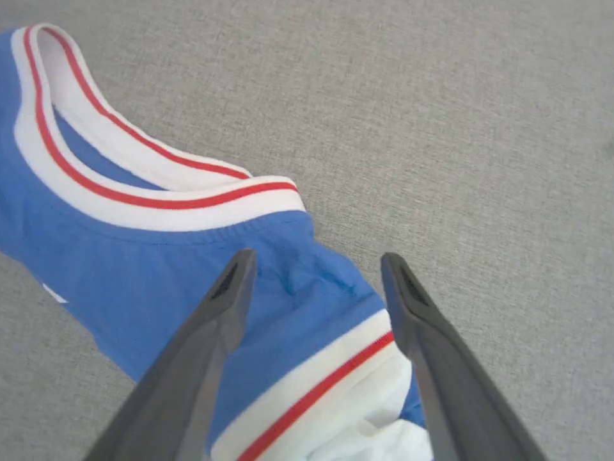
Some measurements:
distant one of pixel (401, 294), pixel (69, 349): pixel (69, 349)
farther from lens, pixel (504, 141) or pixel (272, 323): pixel (504, 141)
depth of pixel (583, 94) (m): 0.210
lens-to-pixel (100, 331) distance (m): 0.155
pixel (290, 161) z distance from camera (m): 0.179
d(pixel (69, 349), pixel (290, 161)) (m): 0.154
